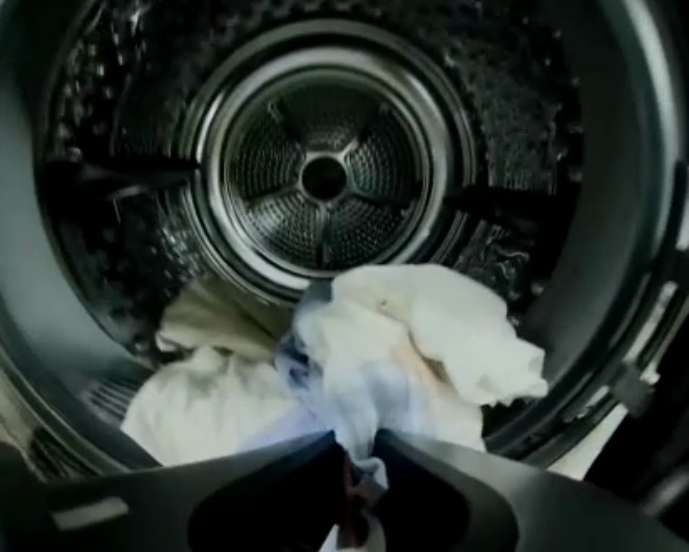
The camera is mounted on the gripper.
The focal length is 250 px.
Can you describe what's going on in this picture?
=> The camera looks into the round metal drum of what appears to be a washer or dryer. A pile of mostly white and pale fabric lies at the bottom. Two dark gripper fingers reach in from the lower edge, with some of the fabric between their tips.
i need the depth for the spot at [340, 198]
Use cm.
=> approx. 50.8 centimetres
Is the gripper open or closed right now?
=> It looks nearly closed, with fabric between its fingertips.
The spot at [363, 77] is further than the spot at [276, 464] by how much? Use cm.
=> approx. 36.5 centimetres
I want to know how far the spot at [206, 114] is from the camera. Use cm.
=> approx. 43.0 centimetres
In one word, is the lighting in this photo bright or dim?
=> Dim
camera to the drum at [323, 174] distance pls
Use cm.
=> approx. 49.6 centimetres
